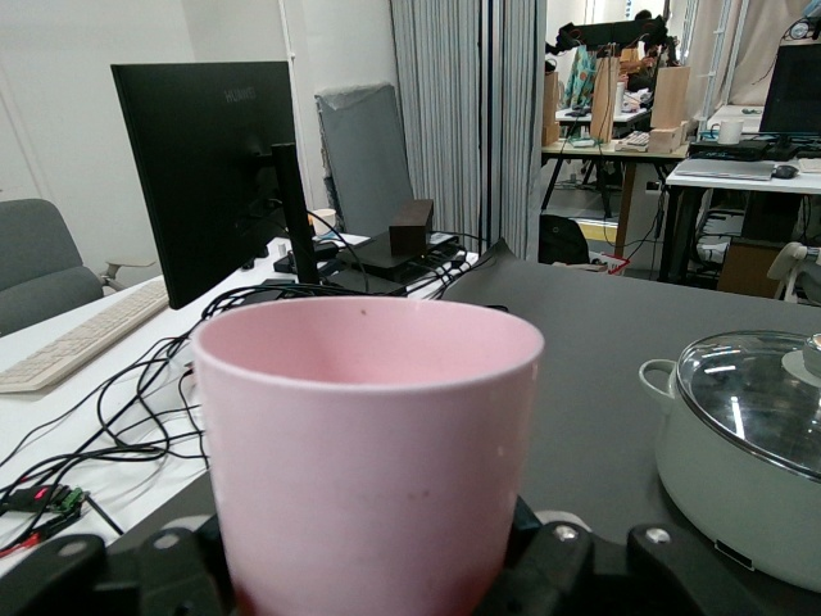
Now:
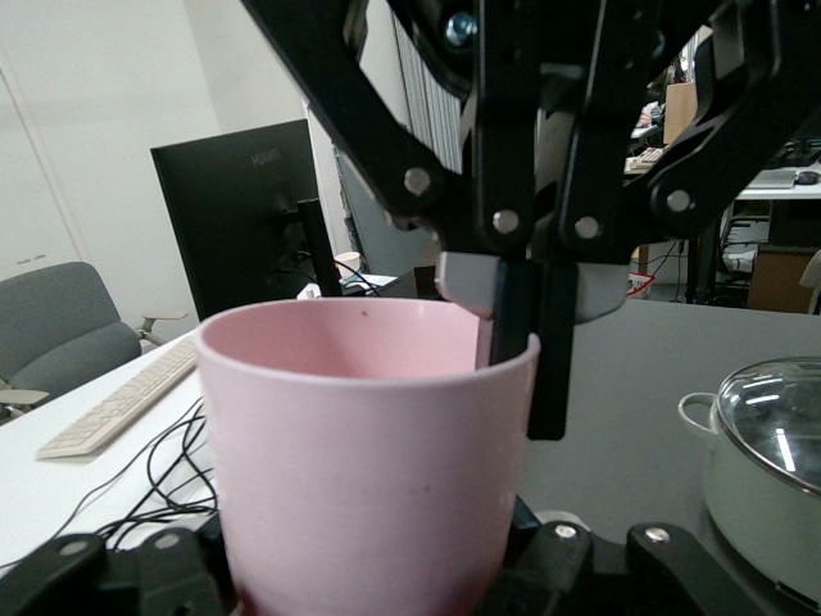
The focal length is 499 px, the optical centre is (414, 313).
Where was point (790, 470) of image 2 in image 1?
[740, 433]
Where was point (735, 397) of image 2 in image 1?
[695, 363]
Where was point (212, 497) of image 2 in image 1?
[164, 439]
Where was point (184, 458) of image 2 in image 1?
[137, 401]
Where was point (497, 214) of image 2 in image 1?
moved
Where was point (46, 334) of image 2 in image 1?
[0, 272]
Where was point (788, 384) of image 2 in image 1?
[746, 357]
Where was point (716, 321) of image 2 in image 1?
[684, 299]
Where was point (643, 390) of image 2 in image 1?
[607, 360]
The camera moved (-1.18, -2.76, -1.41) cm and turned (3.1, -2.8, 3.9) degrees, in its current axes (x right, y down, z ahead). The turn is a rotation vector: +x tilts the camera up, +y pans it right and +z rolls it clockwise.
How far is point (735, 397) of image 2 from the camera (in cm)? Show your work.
In image 1: (695, 363)
Lens distortion: small
Corrected for the turn = (695, 363) rotated by (-3.1, 2.8, -3.9) degrees = (734, 371)
Shift in y = 371 - 397 = -26 px
Pixels from centre = 371 - 313 = 58 px
Depth = (focal length * move down - pixels from centre * move ahead) / shift = (499 * (-2.76) - 58 * (-1.41)) / (-26) = (-1377.24 - (-81.78)) / (-26) = -1295.46 / (-26) = 49.8 cm
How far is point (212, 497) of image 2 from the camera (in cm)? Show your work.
In image 1: (164, 439)
Lens distortion: small
Corrected for the turn = (164, 439) rotated by (-3.1, 2.8, -3.9) degrees = (200, 481)
Shift in y = 481 - 497 = -16 px
Pixels from centre = 481 - 313 = 168 px
Depth = (focal length * move down - pixels from centre * move ahead) / shift = (499 * (-2.76) - 168 * (-1.41)) / (-16) = (-1377.24 - (-236.88)) / (-16) = -1140.36 / (-16) = 71.3 cm
